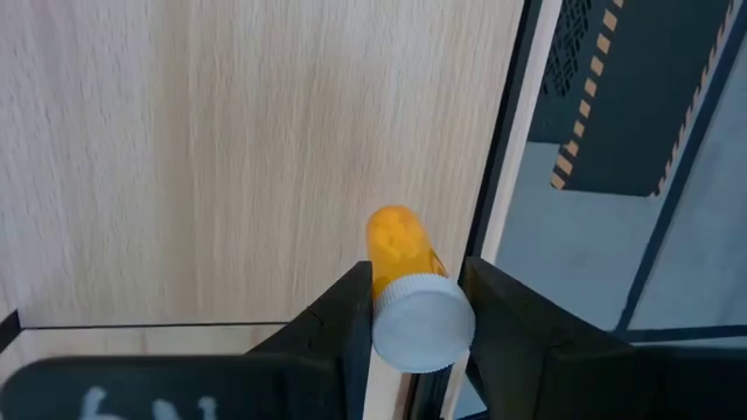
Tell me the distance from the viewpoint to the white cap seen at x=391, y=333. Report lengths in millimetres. 88 millimetres
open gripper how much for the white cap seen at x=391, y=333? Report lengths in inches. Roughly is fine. 1 inch
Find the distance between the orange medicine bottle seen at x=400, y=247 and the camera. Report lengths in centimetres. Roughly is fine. 12 centimetres
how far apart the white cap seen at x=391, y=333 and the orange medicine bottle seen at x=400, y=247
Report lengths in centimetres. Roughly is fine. 3 centimetres
